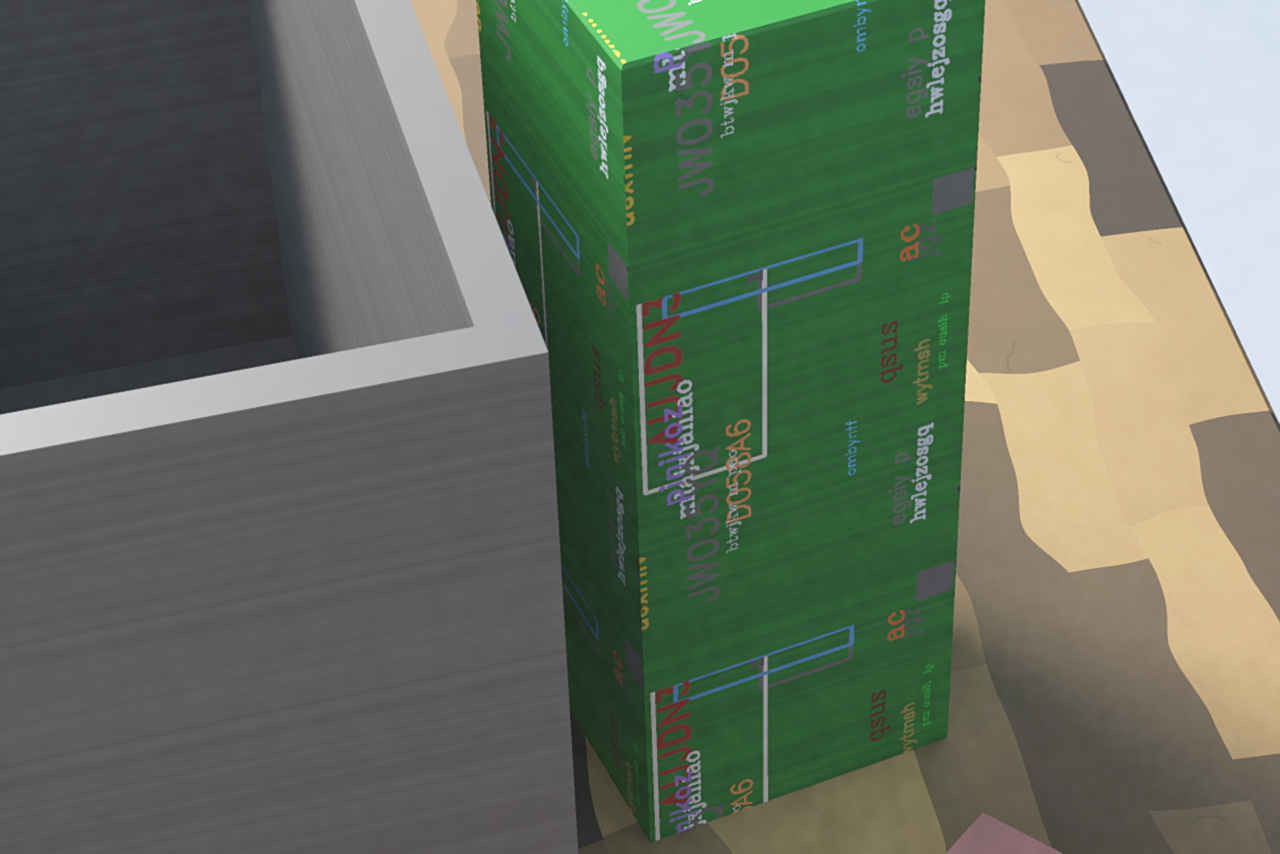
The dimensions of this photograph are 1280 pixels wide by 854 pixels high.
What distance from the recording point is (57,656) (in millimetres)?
479

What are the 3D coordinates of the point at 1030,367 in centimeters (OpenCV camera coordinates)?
(10.1, -1.5, 80.7)

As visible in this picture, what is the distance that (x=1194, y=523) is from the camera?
2.492 feet

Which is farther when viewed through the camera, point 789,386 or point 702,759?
point 702,759

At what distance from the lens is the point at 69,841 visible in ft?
1.656

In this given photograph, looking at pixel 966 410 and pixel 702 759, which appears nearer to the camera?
pixel 702 759

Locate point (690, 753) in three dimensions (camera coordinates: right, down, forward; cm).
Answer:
(1.1, 7.0, 67.2)

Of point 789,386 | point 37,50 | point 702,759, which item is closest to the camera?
point 789,386

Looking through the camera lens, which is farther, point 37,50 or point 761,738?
point 37,50

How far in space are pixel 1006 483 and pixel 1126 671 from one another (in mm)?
70

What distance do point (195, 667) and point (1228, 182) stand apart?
5.757ft

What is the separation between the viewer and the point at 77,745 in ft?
1.614

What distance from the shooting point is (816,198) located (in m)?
0.591

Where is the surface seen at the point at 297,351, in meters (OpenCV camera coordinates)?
(-0.089, -0.020, 0.811)

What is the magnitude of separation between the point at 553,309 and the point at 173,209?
7.23 inches

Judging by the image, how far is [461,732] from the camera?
0.512 meters

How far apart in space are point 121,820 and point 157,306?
0.316m

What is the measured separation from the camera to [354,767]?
1.677ft

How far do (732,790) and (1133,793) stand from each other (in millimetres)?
89

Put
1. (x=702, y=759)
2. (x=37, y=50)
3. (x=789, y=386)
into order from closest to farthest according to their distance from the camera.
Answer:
(x=789, y=386) < (x=702, y=759) < (x=37, y=50)

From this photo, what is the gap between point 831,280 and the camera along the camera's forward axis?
1.987 feet

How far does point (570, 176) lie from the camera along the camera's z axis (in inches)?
23.58

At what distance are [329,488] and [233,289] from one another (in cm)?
34.2
